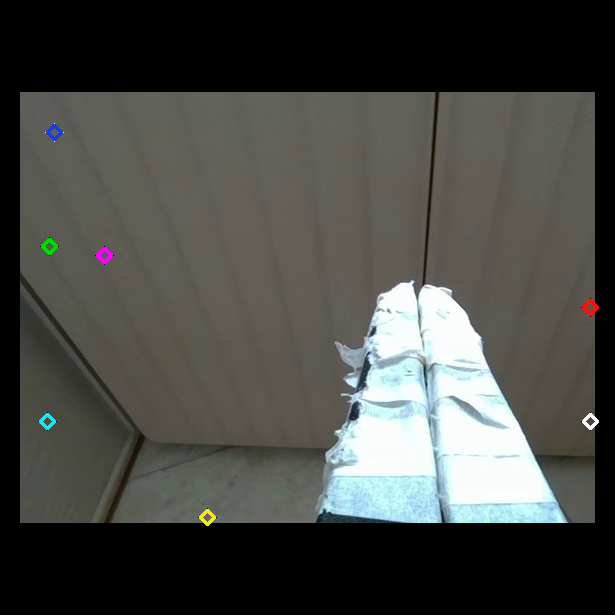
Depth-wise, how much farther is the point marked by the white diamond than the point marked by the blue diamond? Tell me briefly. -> Roughly 0.201 m farther from the camera.
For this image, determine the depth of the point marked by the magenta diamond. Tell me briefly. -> Approximately 0.503 m.
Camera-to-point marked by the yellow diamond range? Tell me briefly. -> 0.756 m, roughly.
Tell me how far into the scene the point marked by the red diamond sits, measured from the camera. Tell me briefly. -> Estimated at 0.460 m.
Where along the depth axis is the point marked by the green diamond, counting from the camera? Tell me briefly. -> Close to 0.506 m.
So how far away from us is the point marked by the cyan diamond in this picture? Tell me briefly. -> Estimated at 0.660 m.
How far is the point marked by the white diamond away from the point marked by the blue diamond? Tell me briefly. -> Around 0.666 m.
